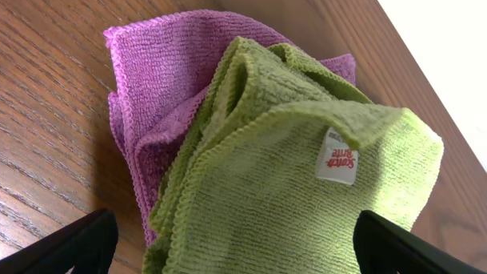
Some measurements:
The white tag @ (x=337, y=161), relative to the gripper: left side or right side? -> right
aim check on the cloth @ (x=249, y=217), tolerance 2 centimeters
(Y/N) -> Y
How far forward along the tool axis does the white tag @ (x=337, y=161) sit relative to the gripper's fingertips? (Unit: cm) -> 2.2 centimeters
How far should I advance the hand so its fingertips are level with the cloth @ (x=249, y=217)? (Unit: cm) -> 0.8 centimeters
